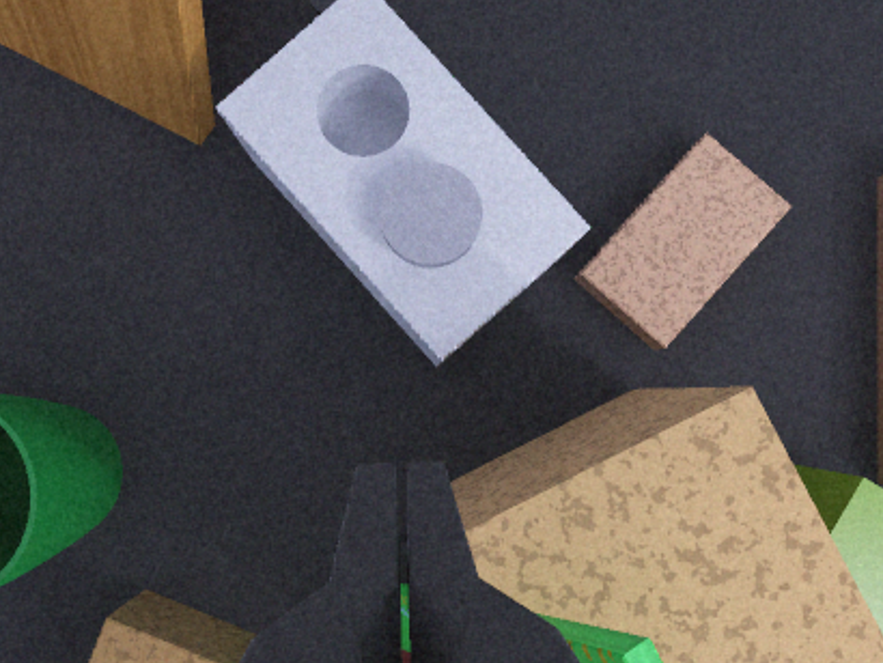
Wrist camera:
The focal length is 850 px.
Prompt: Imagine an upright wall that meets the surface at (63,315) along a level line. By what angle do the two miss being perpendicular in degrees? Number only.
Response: 0

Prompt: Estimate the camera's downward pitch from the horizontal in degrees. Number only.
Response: 85

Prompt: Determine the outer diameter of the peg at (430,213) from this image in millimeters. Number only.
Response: 34

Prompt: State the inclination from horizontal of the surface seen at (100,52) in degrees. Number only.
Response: 70

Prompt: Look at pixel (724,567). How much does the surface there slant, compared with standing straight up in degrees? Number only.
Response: 90

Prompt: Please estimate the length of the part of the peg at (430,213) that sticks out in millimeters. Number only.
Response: 9

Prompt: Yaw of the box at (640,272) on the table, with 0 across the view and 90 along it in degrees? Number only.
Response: 48

